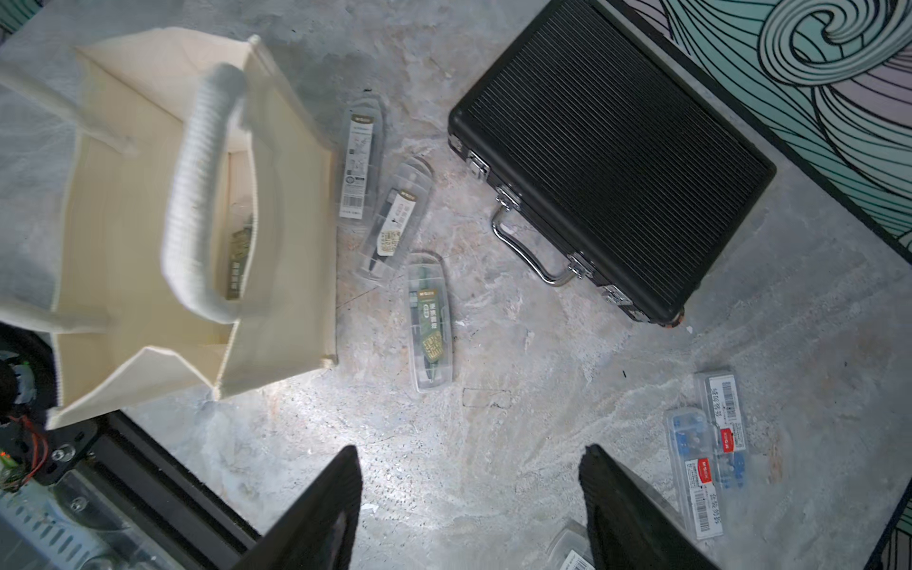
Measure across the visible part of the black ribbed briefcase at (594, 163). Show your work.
Actual size ≈ 30.8 cm
Endpoints: (489, 67), (709, 268)
Size in pixels = √((709 − 489)² + (268 − 67)²) = 298 px
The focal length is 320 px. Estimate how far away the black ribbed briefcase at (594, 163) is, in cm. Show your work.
Depth = focal length × actual size / size in pixels = 320 × 30.8 / 298 = 33.1 cm
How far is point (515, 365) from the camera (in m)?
0.37
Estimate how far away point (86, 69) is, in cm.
22.1
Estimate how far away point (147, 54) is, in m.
0.23
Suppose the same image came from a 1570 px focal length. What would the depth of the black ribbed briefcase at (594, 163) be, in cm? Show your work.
Depth = focal length × actual size / size in pixels = 1570 × 30.8 / 298 = 162.3 cm
